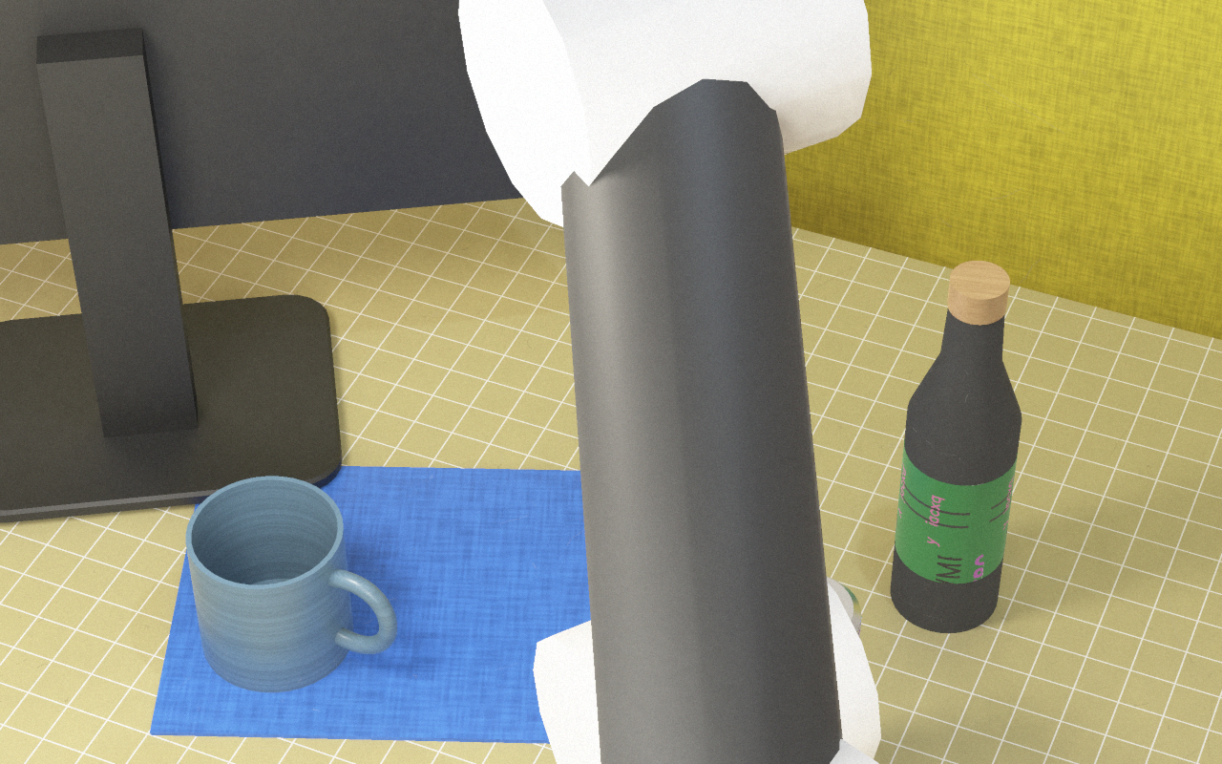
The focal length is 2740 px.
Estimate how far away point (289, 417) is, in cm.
161.9
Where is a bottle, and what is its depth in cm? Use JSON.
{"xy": [958, 464], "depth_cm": 142.0}
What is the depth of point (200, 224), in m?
1.544
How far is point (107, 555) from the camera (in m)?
1.555
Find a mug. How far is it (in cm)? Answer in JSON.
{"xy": [284, 615], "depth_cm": 143.6}
